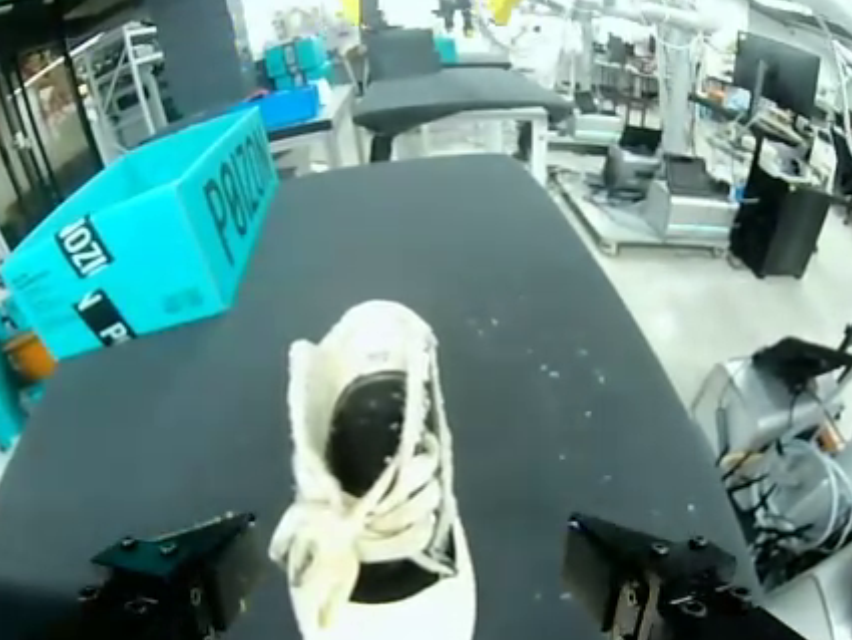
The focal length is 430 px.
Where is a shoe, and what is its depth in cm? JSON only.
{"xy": [369, 548], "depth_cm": 16.9}
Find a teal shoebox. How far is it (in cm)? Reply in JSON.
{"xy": [143, 253], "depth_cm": 35.2}
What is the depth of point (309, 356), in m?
0.21
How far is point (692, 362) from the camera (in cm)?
124.5
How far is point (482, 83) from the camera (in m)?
1.41
